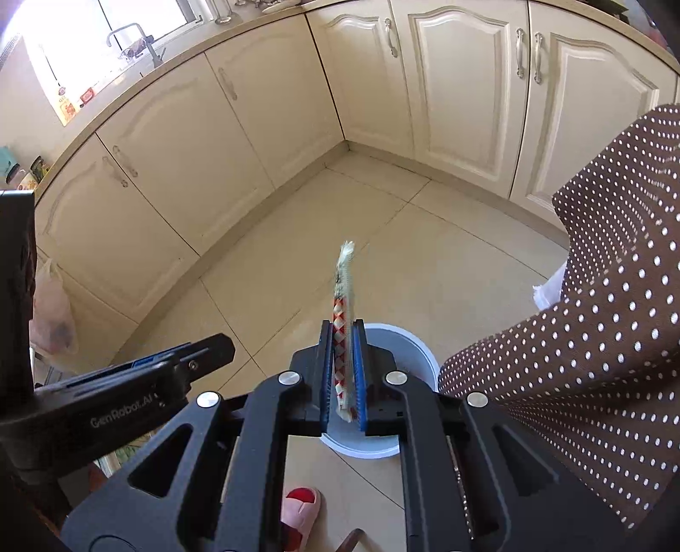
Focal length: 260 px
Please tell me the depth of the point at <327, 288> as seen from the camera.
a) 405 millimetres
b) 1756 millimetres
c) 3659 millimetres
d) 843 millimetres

d) 843 millimetres

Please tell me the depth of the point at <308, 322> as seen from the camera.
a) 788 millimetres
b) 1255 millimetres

a) 788 millimetres

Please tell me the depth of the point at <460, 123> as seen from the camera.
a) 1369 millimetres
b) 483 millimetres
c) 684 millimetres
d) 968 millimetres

c) 684 millimetres

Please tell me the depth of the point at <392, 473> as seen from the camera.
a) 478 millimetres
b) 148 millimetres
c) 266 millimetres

a) 478 millimetres

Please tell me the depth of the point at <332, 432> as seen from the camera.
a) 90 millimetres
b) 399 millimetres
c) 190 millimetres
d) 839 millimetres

b) 399 millimetres

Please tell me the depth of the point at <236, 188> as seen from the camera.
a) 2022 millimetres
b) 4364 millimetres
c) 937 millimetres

c) 937 millimetres

